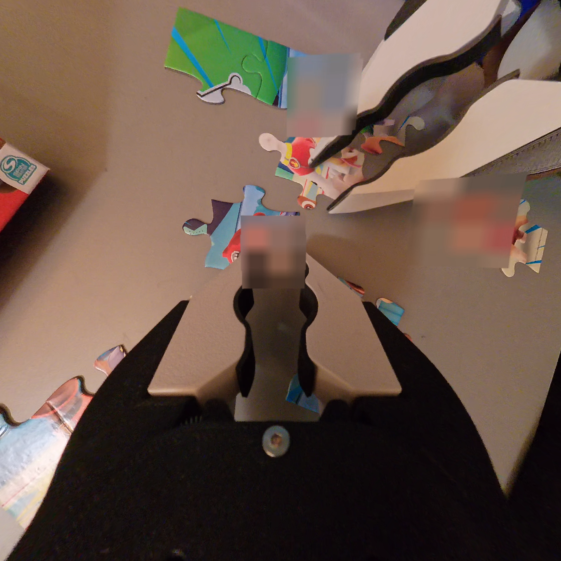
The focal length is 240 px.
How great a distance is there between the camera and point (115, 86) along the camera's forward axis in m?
0.14

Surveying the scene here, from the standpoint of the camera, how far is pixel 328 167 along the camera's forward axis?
16.8 cm

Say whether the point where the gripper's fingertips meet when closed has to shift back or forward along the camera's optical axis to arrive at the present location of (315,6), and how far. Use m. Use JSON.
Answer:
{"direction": "forward", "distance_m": 0.020}

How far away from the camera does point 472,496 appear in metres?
0.05

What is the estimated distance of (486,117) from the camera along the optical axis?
0.303ft

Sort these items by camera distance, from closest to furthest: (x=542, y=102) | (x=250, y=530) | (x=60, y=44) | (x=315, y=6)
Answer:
(x=250, y=530) → (x=542, y=102) → (x=60, y=44) → (x=315, y=6)

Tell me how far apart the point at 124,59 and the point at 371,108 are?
5.99 inches

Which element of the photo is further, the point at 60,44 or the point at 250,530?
the point at 60,44

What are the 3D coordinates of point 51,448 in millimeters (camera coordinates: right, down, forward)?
(-122, 89, 125)

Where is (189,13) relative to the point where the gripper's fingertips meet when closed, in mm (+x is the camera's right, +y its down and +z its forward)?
(-60, -160, 1)

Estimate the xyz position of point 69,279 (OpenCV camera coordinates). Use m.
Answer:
(-0.118, -0.001, 0.132)

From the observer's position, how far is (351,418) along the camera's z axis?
6.4 centimetres

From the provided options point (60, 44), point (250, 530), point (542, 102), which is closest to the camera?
point (250, 530)

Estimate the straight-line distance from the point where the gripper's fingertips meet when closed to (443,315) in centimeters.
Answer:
13.3

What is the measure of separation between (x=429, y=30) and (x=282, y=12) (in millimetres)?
128

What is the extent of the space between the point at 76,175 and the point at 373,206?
17.2cm

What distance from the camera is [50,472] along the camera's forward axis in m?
0.12

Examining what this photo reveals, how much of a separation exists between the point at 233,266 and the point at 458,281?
0.17 meters

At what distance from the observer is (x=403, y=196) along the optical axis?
12.1 centimetres

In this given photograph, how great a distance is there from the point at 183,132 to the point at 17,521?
230 mm

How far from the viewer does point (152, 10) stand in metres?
0.15

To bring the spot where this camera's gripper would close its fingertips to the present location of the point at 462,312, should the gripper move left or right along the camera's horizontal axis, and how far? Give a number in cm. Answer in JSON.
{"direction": "right", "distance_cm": 14.1}

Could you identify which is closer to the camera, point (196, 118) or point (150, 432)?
point (150, 432)

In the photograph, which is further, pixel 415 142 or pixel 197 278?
pixel 415 142

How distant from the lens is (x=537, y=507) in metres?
0.17

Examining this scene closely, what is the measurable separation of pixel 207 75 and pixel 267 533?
21.5cm

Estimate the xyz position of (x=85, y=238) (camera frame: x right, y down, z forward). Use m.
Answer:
(-0.111, -0.024, 0.134)
